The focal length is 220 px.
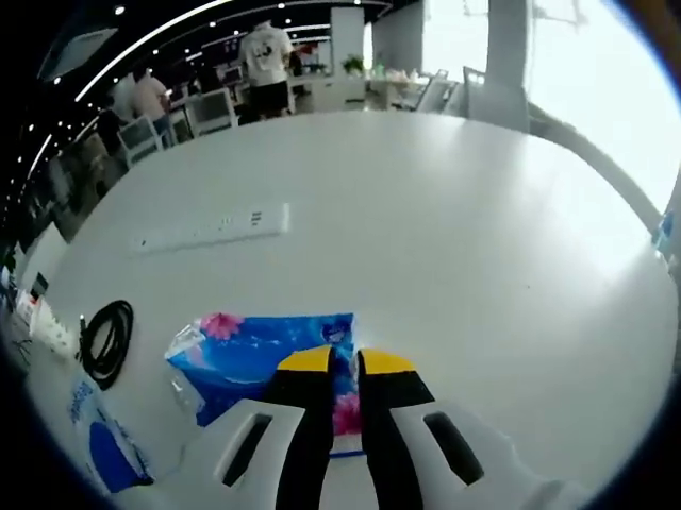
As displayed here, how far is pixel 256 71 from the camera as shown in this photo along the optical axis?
1577 mm

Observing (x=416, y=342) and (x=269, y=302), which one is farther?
(x=269, y=302)

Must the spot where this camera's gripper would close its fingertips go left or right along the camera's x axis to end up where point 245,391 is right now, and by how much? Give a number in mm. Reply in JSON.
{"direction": "left", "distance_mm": 71}

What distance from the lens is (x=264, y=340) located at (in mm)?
147

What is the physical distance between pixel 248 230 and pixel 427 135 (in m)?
0.467

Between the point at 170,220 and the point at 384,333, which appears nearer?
the point at 384,333

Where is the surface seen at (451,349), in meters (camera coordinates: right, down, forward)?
(0.081, 0.075, 0.146)

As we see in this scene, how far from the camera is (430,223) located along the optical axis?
0.245 m

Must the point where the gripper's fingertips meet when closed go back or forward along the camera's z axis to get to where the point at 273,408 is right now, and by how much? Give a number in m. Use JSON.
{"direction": "back", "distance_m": 0.071}

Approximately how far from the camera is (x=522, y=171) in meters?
0.376

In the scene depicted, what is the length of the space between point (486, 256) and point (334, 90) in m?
2.785

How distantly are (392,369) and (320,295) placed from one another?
0.109 metres

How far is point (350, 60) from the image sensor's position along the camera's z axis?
90.67 inches

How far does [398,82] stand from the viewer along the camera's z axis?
2248 millimetres

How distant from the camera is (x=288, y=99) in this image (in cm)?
200.4

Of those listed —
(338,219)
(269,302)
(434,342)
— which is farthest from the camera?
(338,219)

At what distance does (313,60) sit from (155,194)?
16.912 feet

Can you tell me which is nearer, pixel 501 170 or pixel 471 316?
pixel 471 316

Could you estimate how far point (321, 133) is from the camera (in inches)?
18.83

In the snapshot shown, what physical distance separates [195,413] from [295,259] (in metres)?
0.168

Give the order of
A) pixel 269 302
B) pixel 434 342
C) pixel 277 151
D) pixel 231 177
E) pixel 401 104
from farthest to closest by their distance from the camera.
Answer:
pixel 401 104
pixel 277 151
pixel 231 177
pixel 269 302
pixel 434 342

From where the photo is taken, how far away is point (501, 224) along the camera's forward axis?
244 mm

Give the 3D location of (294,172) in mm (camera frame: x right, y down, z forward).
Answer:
(-81, -124, 338)

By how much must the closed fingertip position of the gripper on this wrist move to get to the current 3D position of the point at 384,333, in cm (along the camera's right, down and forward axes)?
(1.8, 0.6, 3.2)

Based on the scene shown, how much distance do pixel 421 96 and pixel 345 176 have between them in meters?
1.246

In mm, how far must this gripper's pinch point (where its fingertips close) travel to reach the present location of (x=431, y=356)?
58

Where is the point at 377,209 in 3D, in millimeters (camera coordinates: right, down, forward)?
(38, -49, 263)
